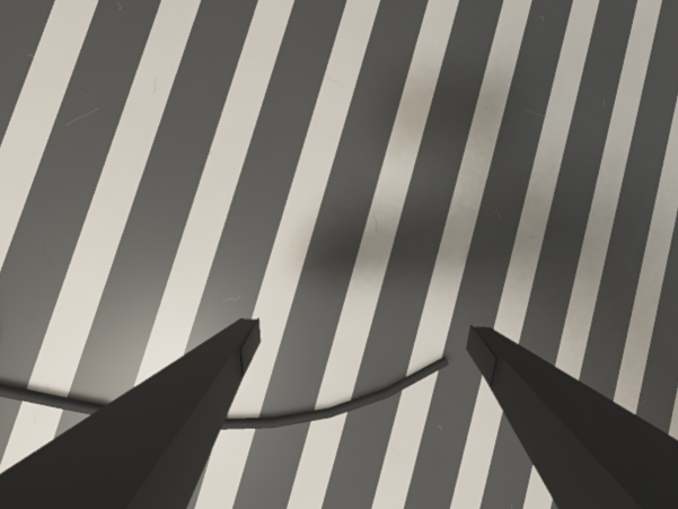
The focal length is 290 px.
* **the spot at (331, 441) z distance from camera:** 6 inches
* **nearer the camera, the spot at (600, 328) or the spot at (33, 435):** the spot at (33, 435)
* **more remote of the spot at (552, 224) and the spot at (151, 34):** the spot at (552, 224)
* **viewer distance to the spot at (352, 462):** 6 inches
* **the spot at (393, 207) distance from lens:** 7 inches
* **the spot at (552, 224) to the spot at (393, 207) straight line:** 4 inches
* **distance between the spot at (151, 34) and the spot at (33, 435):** 8 inches
